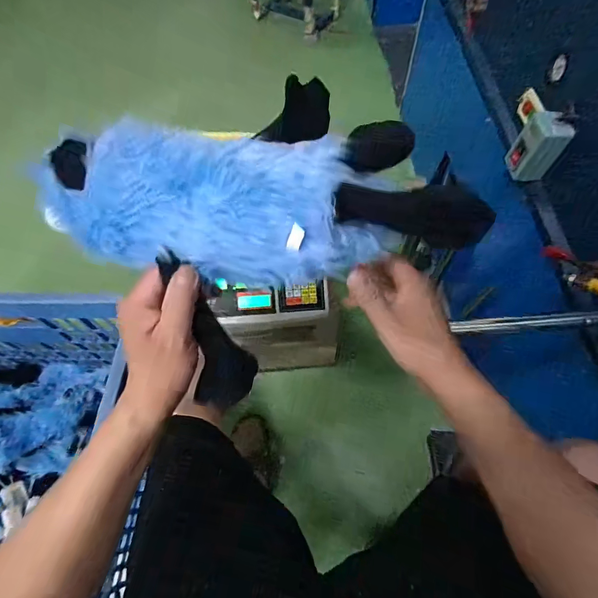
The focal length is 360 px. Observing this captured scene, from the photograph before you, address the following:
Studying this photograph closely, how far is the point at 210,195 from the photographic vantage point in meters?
0.27

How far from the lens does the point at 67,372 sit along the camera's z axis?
97.8 cm

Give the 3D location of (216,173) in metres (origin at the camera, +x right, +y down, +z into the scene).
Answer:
(-0.061, -0.092, 0.268)

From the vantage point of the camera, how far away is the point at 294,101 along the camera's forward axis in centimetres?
37.6

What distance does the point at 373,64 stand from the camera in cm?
192.1

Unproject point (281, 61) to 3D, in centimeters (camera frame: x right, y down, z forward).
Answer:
(-10.2, -133.9, 205.8)

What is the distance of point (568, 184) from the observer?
611mm

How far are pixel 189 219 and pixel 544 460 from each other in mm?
336

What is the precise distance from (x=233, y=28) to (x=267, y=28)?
24.0 centimetres

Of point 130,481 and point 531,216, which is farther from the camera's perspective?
point 531,216

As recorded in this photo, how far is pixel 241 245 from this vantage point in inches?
11.02

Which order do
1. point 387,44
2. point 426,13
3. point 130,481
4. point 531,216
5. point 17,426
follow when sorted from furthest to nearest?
point 387,44
point 426,13
point 17,426
point 531,216
point 130,481

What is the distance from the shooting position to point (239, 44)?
2.15m

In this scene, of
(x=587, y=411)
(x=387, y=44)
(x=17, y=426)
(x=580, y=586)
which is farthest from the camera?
(x=387, y=44)

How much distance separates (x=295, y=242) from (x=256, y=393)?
0.82m

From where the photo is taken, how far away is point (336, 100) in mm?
2067

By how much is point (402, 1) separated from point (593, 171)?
5.361 feet

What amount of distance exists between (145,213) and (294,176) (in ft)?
0.39

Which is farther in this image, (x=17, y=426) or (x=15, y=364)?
(x=15, y=364)

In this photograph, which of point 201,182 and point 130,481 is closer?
point 201,182

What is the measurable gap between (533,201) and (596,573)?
606 mm

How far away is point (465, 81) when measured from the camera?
3.005 feet

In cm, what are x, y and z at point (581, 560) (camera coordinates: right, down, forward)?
(20.3, 18.8, 26.1)
